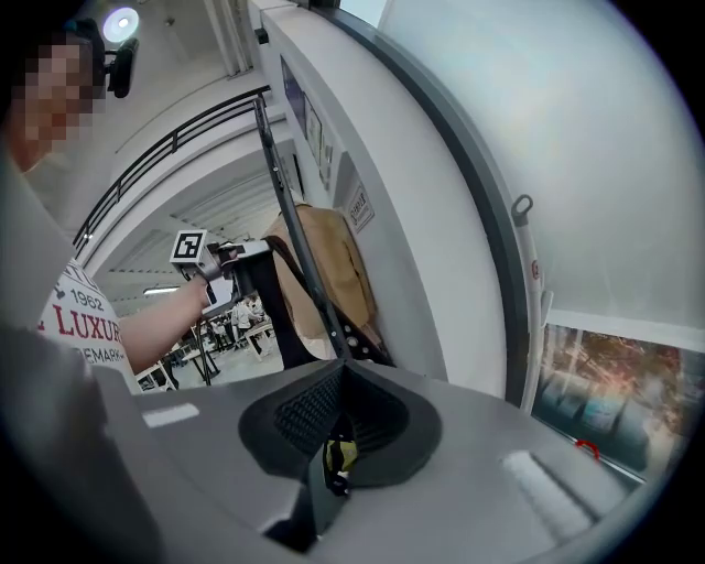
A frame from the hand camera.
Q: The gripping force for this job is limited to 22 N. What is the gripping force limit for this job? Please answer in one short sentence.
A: The gripping force limit is 22 N.
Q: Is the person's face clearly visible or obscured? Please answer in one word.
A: Obscured
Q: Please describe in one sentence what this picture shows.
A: A fisheye view past a grey and black gripper shows a person in a printed white shirt holding a device with a square black-and-white marker, beside a hanging tan garment in a large white indoor space with a railed upper level.
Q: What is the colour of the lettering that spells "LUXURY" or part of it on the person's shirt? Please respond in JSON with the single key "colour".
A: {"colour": "red"}
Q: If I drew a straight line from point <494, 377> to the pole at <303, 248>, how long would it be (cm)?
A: 69.6 cm.
